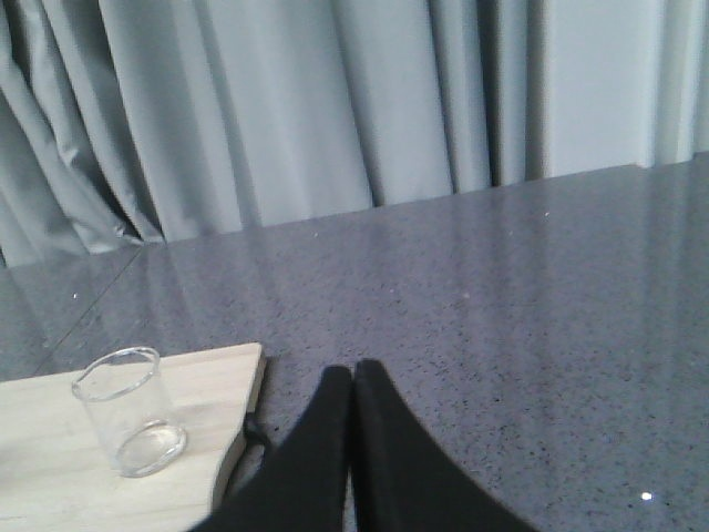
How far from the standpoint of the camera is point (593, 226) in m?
0.569

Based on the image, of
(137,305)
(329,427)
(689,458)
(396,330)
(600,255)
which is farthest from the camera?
(137,305)

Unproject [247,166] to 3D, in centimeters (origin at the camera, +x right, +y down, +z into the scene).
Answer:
(-15.4, -12.1, 74.8)

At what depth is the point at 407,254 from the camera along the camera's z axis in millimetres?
585

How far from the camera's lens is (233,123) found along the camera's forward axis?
72.6 cm

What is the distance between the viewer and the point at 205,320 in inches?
20.45

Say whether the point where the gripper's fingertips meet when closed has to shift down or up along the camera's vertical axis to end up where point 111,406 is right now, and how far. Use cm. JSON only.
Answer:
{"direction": "down", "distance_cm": 5.1}

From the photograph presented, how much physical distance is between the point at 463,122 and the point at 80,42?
0.467m

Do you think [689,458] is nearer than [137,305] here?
Yes

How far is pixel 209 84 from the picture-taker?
698 millimetres

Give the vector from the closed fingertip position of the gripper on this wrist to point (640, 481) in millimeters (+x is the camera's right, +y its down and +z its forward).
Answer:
(143, 84, 161)

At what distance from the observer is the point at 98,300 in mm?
604

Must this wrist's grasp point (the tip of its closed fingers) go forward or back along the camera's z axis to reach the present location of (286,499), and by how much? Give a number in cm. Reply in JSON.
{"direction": "back", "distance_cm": 4.9}

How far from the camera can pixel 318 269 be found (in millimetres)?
584

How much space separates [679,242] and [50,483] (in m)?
0.535

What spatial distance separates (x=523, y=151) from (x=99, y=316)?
0.555 metres

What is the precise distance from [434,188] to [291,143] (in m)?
0.199

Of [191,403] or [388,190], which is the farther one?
[388,190]

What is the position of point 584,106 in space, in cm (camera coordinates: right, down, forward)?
(28.6, -18.7, 69.3)

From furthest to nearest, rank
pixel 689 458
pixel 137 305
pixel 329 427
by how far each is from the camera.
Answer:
1. pixel 137 305
2. pixel 689 458
3. pixel 329 427

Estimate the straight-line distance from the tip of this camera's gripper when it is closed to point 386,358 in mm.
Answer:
299

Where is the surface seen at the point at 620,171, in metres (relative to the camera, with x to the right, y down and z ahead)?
(0.340, -0.108, 0.710)

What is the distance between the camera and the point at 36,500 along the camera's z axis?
0.314 meters

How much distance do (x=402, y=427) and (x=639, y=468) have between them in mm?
257

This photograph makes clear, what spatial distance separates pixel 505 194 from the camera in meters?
0.703

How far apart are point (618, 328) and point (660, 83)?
41.6cm
